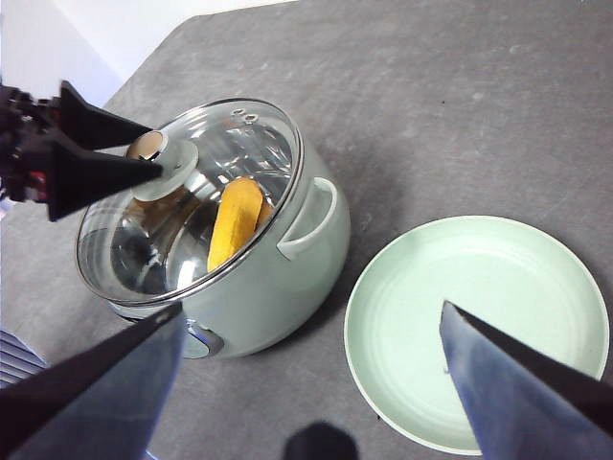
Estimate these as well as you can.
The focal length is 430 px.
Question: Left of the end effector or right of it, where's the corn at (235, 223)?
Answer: Left

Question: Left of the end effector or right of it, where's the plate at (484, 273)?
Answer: Right

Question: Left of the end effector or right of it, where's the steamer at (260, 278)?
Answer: Left

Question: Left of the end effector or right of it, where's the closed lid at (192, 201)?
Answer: Left

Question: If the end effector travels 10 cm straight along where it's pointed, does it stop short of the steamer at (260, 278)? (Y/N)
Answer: Y

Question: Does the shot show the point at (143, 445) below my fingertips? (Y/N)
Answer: Y

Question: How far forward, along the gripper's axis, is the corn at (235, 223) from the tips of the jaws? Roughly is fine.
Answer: 0.30 m

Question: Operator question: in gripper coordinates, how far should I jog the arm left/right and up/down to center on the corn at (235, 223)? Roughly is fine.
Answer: Left 0.08 m and down 0.08 m

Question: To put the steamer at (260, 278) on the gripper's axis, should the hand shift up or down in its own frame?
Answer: Down

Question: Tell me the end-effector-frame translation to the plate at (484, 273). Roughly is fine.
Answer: Right 0.15 m, down 0.10 m and forward 0.23 m

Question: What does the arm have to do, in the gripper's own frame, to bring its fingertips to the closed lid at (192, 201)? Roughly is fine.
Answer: Left 0.15 m, down 0.09 m and forward 0.38 m

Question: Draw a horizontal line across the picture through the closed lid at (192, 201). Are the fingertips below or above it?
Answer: Below

